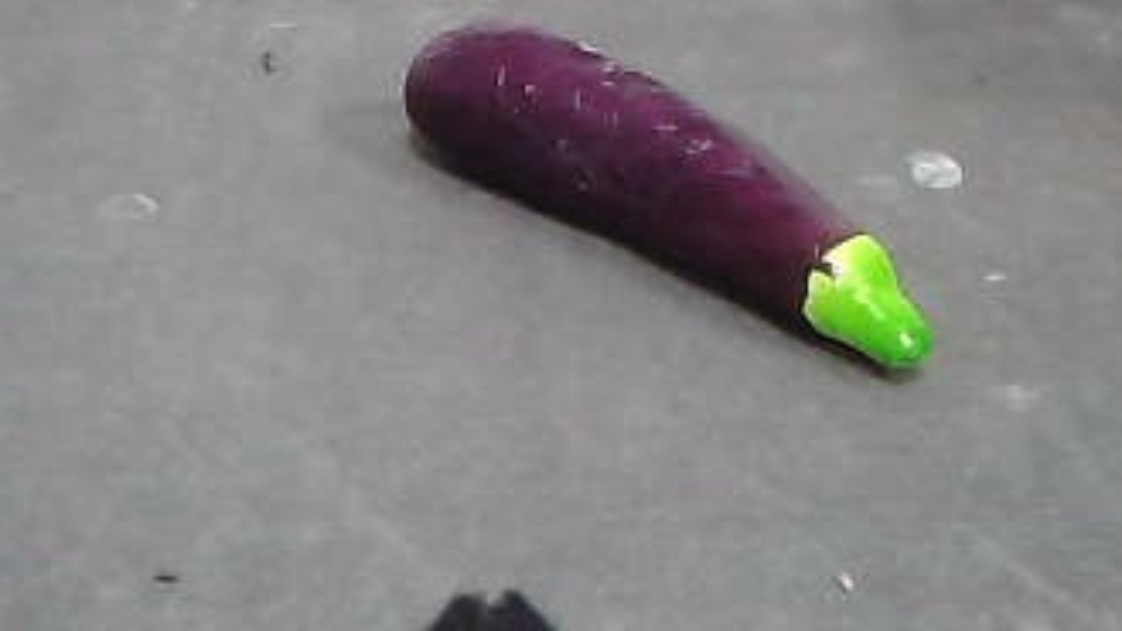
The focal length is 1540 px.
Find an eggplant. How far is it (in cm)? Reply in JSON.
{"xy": [649, 179], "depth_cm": 39.0}
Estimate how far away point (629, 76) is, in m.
0.409
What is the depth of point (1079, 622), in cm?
29.9
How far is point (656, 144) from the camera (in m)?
0.390
